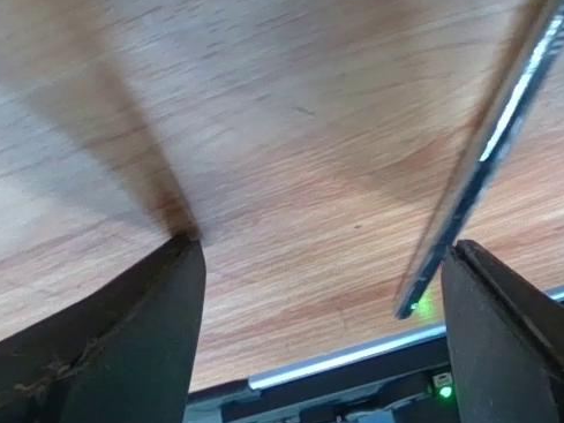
In camera coordinates, point (403, 386) has a depth of 30.4 cm.
Point (339, 240) appears at a camera distance of 16.7 cm.
Measured from the camera, point (488, 46) is 10.2 cm away.
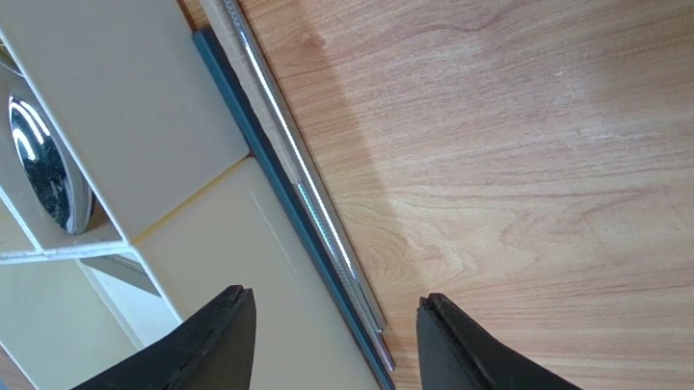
In camera coordinates, point (15, 345) has a depth of 38.1 cm.
Point (288, 0) appears at a camera distance of 21.7 cm.
Measured from the camera, point (205, 51) is 24.3 cm away.
